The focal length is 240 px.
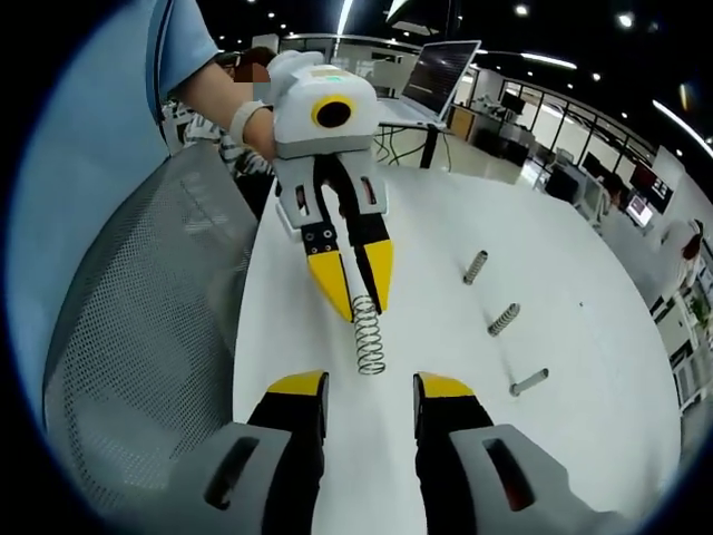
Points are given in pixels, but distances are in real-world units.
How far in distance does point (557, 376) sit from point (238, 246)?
19.68 inches

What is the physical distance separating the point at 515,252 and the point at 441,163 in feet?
9.361

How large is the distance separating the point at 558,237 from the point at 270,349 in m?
0.708

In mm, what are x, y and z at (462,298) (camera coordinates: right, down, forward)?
(133, 35, 304)

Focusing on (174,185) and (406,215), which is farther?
(406,215)

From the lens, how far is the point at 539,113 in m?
3.358

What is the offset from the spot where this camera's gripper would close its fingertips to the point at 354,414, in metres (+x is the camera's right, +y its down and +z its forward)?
(-0.014, 0.070, 0.066)

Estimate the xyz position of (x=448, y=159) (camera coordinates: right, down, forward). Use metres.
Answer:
(1.164, -1.590, 2.925)

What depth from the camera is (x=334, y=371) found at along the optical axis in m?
0.218

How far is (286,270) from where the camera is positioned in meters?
0.298

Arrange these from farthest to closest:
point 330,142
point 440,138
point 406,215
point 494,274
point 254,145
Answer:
point 440,138 > point 406,215 > point 494,274 > point 254,145 > point 330,142

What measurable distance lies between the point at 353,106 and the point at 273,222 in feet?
0.909

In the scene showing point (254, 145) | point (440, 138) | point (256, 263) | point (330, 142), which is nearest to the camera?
point (330, 142)

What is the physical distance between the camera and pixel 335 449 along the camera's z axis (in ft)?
0.544

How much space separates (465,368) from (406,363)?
2.77 inches

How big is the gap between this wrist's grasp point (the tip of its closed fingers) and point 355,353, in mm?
112

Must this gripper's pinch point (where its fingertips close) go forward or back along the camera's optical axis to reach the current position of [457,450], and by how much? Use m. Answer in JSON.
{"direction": "back", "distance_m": 0.076}

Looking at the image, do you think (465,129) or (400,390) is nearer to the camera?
(400,390)

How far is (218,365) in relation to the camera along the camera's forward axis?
0.723ft

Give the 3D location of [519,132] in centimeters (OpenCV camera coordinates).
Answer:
(325.6, -297.7, 355.9)

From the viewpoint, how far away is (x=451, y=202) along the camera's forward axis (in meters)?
0.485

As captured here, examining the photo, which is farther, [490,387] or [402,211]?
[402,211]

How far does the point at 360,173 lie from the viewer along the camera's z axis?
0.170m

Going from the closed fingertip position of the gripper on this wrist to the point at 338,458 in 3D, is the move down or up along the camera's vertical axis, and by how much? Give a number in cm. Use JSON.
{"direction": "down", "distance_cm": 10.2}

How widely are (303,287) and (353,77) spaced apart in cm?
23.2

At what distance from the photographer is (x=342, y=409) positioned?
193 millimetres

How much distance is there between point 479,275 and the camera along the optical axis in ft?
1.107
